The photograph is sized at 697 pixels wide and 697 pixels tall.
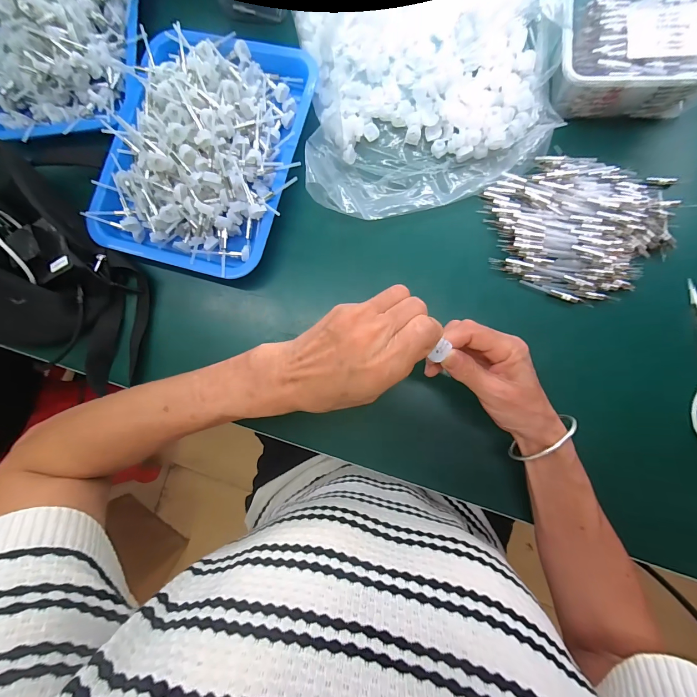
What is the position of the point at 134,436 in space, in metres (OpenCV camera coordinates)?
(-0.159, 0.065, 0.235)

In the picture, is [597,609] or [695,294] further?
[695,294]

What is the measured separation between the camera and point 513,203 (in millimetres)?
345

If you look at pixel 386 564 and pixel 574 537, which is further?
pixel 574 537

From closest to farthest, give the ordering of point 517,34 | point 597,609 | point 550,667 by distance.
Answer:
point 550,667 < point 597,609 < point 517,34

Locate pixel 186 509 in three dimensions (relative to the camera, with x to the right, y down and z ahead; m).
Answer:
(-0.578, 0.576, 1.132)

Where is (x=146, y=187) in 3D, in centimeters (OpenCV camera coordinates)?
(-22.9, -18.2, 35.9)

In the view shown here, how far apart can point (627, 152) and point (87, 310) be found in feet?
2.258

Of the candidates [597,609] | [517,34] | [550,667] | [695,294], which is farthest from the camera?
[517,34]

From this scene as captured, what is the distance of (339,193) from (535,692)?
1.359 feet

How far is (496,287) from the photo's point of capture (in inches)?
13.83

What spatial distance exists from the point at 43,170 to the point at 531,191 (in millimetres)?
568

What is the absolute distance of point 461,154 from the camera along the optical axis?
359mm

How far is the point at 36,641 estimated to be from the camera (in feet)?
0.538

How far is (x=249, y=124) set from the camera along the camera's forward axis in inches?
14.41

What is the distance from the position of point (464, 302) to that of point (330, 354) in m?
0.214

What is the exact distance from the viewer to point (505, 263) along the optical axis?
344 mm

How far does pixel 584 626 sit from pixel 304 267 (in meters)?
0.436

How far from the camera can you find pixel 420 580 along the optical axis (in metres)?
0.218

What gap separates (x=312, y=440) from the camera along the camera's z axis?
36.3 cm

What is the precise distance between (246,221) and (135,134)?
138 millimetres

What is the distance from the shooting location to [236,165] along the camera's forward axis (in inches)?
13.71

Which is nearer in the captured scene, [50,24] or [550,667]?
[550,667]
